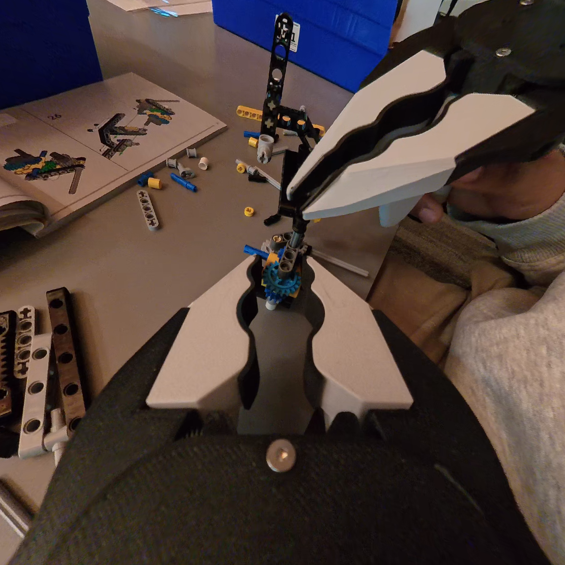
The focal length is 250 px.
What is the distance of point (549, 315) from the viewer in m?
0.129

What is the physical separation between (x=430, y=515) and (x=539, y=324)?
0.139 meters

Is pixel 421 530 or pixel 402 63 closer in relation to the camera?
pixel 421 530

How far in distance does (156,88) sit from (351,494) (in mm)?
360

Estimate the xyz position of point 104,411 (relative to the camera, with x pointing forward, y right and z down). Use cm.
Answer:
(6.1, -4.4, 3.2)

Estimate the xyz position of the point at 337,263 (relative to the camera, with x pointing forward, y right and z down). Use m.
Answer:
(0.188, 0.042, -0.014)

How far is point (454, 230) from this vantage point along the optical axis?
1440 millimetres

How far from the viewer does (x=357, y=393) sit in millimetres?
65

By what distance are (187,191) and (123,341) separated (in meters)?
0.127

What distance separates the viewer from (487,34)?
11.7cm

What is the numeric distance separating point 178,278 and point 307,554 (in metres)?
0.152

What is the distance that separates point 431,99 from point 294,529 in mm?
164

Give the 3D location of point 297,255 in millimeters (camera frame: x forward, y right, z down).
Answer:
(153, 10, -17)

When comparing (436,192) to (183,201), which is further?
(183,201)

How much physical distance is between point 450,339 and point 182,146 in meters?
0.273

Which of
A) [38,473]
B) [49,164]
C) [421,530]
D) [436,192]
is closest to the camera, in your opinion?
[421,530]

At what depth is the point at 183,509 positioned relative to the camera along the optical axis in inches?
1.68

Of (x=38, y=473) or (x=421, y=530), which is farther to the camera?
(x=38, y=473)

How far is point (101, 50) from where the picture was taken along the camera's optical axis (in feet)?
0.952

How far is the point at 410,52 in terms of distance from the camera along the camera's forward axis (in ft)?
0.414

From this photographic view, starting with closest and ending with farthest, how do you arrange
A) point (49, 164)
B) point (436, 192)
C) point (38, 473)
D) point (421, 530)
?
point (421, 530) < point (38, 473) < point (436, 192) < point (49, 164)

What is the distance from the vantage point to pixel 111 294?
150mm

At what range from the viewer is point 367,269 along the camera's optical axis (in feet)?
0.660
